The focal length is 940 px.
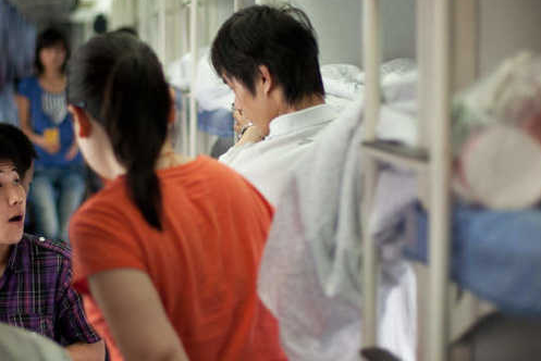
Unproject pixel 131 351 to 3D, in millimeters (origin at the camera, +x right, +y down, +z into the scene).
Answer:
(-254, 312, 1689)

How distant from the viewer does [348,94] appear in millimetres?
3573

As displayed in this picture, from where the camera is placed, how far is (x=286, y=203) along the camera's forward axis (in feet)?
7.48

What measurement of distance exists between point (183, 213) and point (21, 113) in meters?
5.74

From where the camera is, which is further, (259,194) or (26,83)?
(26,83)

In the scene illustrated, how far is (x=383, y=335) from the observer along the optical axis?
2.59 meters

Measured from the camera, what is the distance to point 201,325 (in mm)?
1834

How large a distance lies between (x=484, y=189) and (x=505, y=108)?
14 centimetres

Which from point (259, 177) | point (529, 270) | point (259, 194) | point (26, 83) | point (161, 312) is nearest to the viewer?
point (529, 270)

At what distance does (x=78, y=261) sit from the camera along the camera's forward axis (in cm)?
173

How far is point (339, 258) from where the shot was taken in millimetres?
2203

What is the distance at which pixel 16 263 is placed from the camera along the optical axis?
2749 mm

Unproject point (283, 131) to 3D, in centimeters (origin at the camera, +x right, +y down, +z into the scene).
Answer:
(4, -14, 267)

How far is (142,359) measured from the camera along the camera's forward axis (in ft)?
5.54

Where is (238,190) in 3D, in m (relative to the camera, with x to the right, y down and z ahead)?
(-0.07, 0.02, 1.95)

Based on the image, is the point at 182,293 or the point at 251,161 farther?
the point at 251,161

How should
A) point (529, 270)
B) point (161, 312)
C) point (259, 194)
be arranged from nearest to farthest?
point (529, 270), point (161, 312), point (259, 194)

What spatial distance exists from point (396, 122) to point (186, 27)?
209 inches

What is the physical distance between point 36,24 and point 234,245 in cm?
1674

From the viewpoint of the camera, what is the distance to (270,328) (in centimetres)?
198

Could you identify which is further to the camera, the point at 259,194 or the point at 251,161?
the point at 251,161

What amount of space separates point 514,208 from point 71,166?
585 centimetres

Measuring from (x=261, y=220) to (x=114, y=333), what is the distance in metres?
0.48
